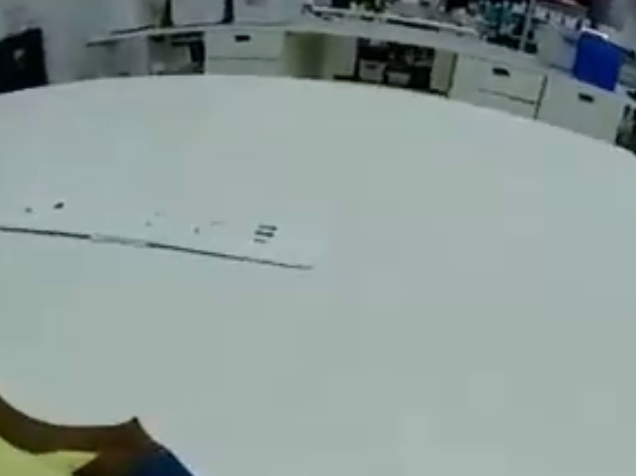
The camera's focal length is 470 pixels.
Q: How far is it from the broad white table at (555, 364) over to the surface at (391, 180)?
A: 9.9 in
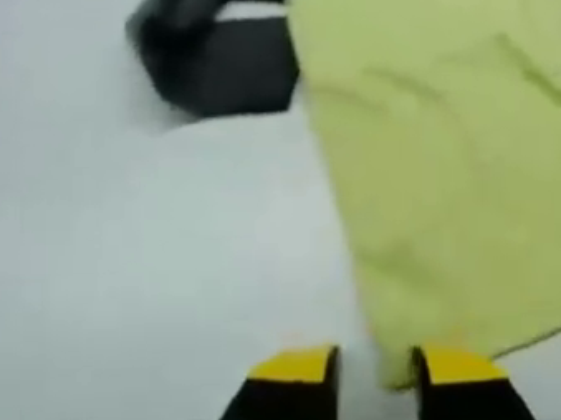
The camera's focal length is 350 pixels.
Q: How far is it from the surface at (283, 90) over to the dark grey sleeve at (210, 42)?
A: 2.9 in
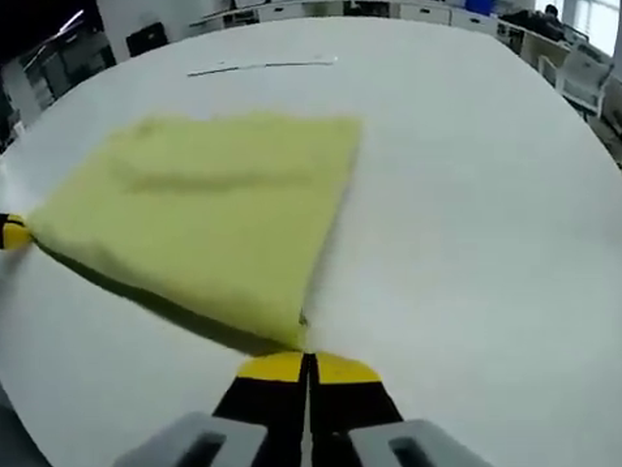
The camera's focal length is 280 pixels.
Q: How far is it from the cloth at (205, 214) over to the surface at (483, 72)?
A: 19.3 in
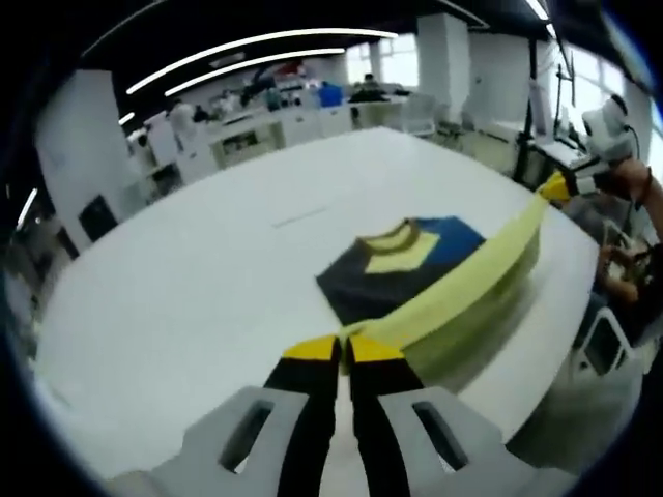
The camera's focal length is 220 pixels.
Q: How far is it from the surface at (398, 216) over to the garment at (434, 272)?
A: 6.7 in
